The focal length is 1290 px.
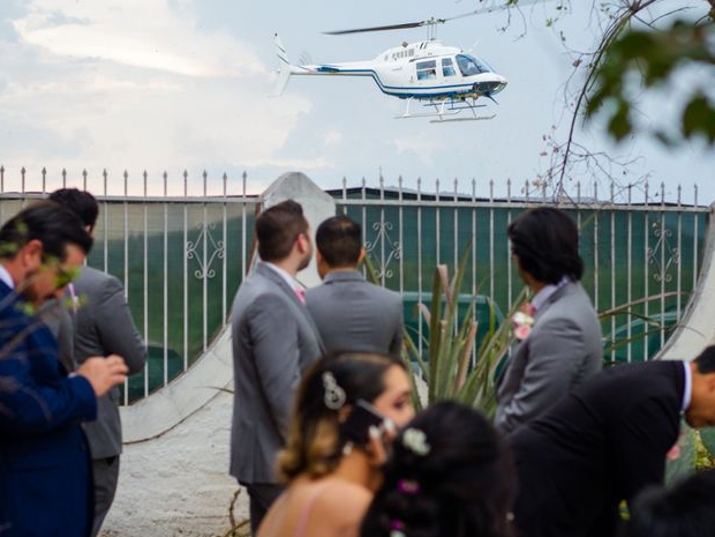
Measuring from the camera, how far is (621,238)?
30.5 feet

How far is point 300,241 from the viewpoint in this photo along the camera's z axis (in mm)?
4804

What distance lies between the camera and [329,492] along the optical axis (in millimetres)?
2732

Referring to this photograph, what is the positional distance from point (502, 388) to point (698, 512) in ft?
6.62

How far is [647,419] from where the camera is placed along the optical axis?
3740 mm

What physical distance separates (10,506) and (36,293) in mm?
654

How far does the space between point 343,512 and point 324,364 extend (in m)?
0.41

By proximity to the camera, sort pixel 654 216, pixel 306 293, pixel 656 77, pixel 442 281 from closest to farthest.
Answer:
pixel 656 77 → pixel 306 293 → pixel 442 281 → pixel 654 216

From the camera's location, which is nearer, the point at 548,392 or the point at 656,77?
the point at 656,77

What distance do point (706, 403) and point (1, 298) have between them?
213cm

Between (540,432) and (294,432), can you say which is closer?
(294,432)

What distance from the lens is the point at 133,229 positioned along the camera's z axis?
8.17 meters

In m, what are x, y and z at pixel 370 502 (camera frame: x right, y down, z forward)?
(0.03, 0.48, 2.63)

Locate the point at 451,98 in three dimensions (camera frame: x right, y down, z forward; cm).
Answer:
(137, -247, 1886)

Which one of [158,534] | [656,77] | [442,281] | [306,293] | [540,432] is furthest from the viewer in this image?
[158,534]

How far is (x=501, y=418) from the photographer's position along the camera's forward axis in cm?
441

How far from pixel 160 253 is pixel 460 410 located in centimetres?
573

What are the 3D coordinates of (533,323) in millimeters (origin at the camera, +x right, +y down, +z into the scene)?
(608, 191, 4467)

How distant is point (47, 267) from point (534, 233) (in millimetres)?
1612

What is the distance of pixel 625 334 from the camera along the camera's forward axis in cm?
924

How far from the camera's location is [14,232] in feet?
13.0

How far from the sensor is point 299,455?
2.85 m

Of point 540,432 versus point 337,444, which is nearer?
point 337,444
